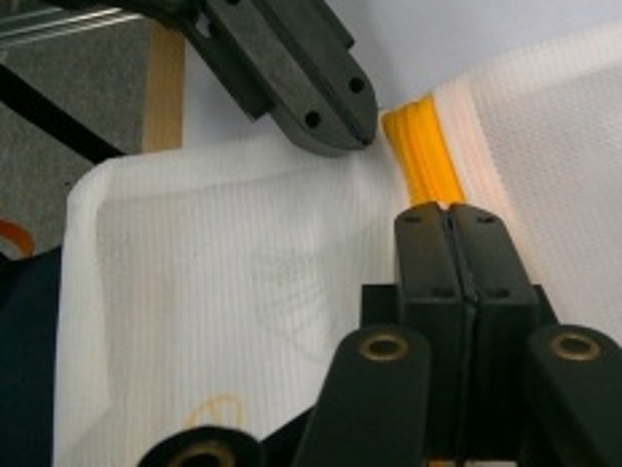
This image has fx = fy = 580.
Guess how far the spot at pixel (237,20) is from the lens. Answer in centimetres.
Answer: Depth: 11.2 cm.
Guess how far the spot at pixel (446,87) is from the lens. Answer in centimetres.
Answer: Depth: 13.4 cm.
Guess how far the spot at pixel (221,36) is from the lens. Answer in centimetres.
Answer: Depth: 11.4 cm.
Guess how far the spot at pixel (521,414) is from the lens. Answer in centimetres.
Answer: Depth: 7.2 cm.
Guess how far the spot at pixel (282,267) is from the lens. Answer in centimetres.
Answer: Depth: 12.9 cm.
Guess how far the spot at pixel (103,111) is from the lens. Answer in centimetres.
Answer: Depth: 113.5 cm.
